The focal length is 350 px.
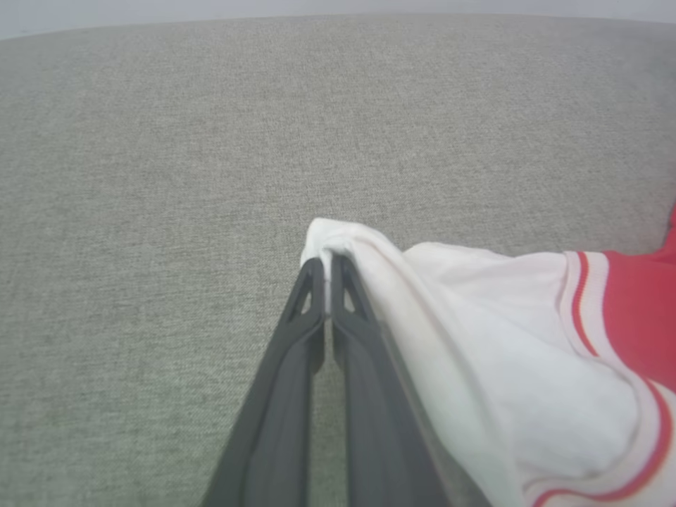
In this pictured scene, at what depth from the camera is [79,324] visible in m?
0.142

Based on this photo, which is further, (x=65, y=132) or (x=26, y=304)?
(x=65, y=132)

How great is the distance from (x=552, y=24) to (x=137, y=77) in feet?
1.240

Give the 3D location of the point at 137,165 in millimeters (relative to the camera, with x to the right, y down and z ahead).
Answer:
(-110, -49, 190)

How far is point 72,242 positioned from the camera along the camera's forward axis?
0.162 metres

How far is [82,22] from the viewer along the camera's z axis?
34.7cm

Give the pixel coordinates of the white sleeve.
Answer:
(346, 243)

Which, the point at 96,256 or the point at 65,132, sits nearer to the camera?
the point at 96,256

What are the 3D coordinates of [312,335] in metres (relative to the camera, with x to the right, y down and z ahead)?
(-0.005, 0.018, 0.076)

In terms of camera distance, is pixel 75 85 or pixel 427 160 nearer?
pixel 427 160

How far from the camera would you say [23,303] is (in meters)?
0.146

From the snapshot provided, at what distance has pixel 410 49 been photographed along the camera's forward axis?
0.888 feet

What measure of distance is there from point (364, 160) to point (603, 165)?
0.467 feet

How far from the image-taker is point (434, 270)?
14.3 centimetres

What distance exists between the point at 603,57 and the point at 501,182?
0.211 metres

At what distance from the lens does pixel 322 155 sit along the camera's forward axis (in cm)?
19.5

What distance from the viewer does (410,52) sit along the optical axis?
0.877 feet

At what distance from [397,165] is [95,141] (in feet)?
0.586
